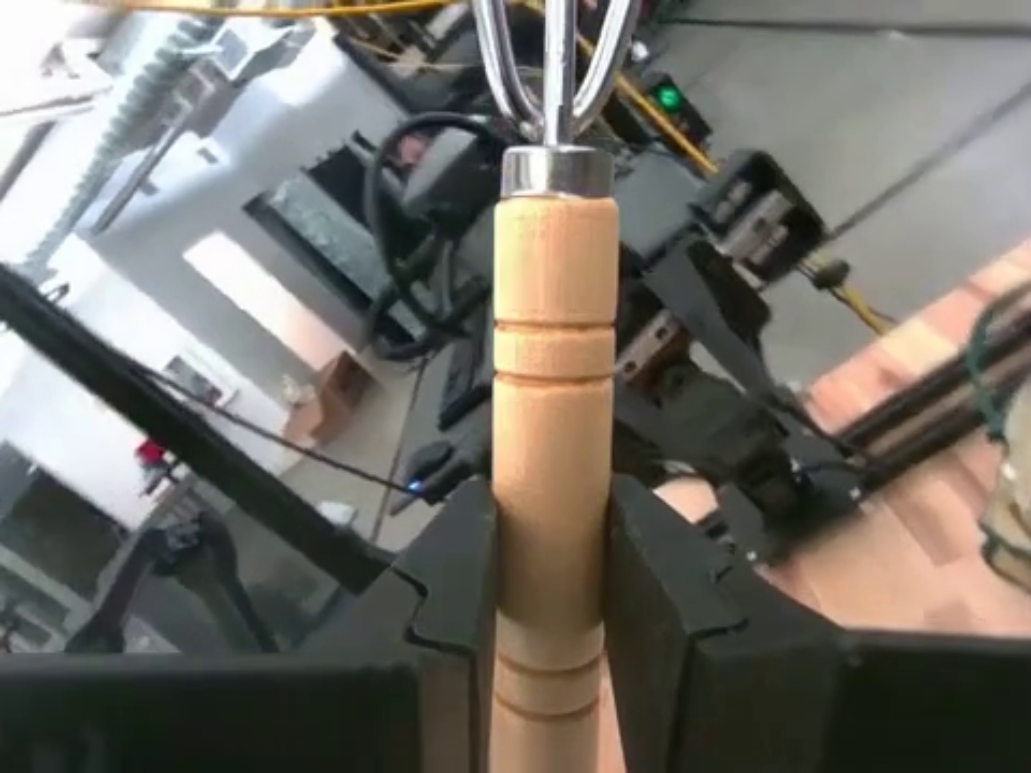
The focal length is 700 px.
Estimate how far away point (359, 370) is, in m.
5.843
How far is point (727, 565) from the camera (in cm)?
7.5
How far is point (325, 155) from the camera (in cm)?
537.2
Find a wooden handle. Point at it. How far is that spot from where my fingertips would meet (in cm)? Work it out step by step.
Where the fingertips would meet: pixel (537, 509), depth ≈ 10.9 cm
Wooden handle: pixel (555, 232), depth ≈ 8.9 cm
Forward = object depth - fingertip depth = 8.9 - 10.9 = -2.0 cm
Right of the fingertips ≈ 0.0 cm
Down from the fingertips ≈ -3.9 cm
Total distance = √(forward² + right² + down²) = √((-2.0)² + 0.0² + (-3.9)²) = 4.4 cm
